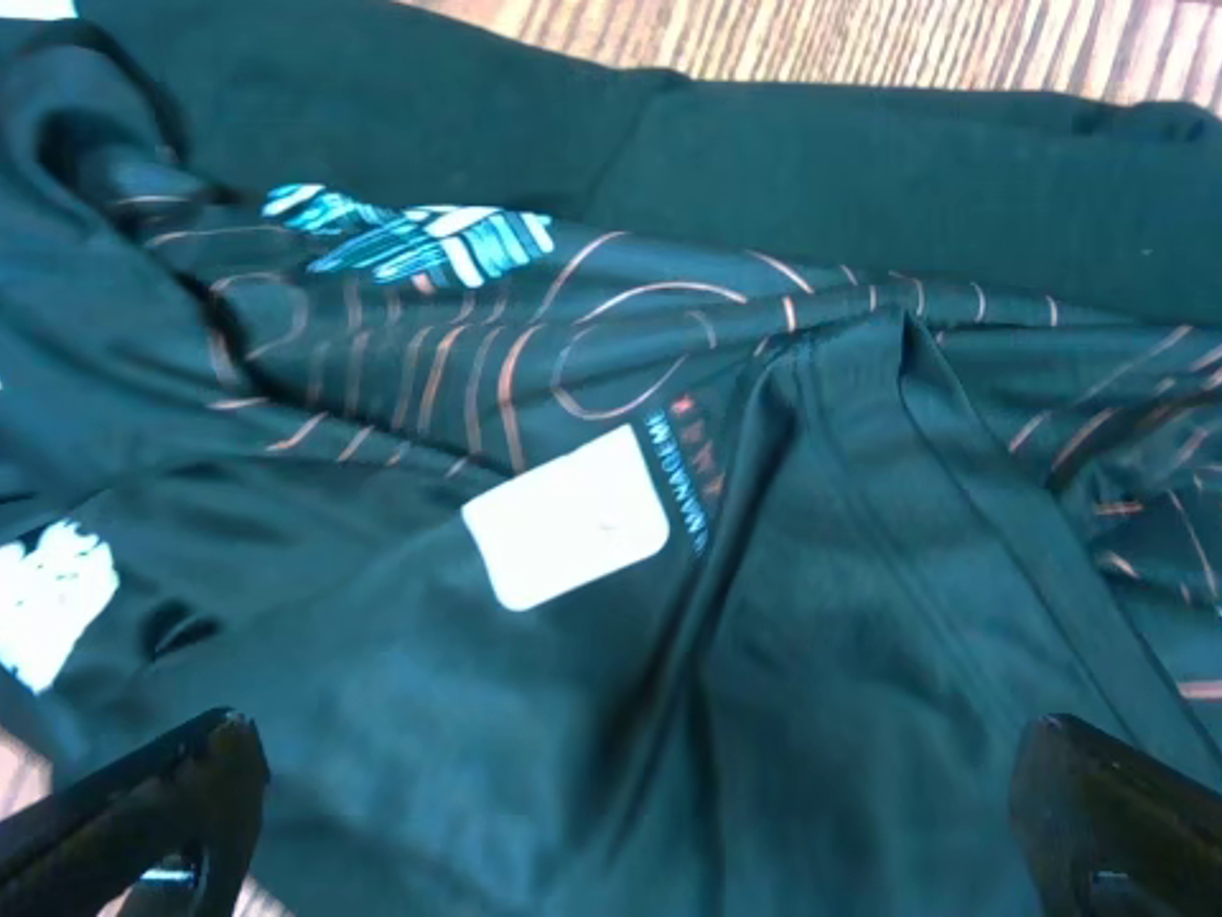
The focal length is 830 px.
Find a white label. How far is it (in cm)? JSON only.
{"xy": [568, 523], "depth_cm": 16.9}
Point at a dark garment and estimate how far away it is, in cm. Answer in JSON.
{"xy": [879, 454], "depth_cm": 16.1}
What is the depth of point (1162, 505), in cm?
15.5
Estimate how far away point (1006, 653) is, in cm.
15.4
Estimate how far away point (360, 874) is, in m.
0.180
